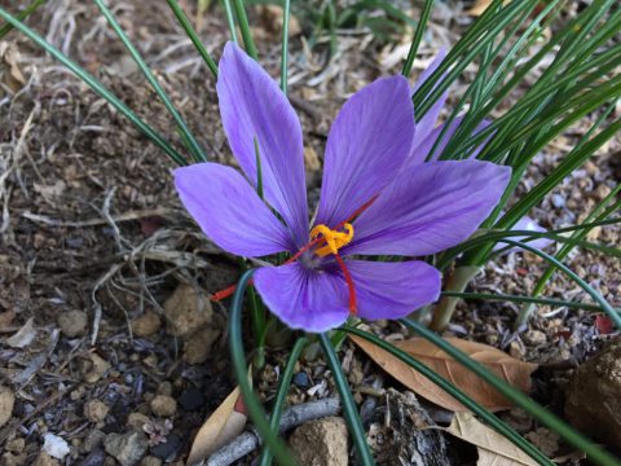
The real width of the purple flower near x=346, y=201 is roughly 59 mm.
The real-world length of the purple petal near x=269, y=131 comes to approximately 45 mm.
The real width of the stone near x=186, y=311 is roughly 12 mm.
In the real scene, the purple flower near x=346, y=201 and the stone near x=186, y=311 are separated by 55 mm, point to point.
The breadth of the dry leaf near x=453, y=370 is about 17 mm.
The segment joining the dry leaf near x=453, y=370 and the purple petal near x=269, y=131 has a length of 75 mm.
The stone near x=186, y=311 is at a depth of 257 mm.
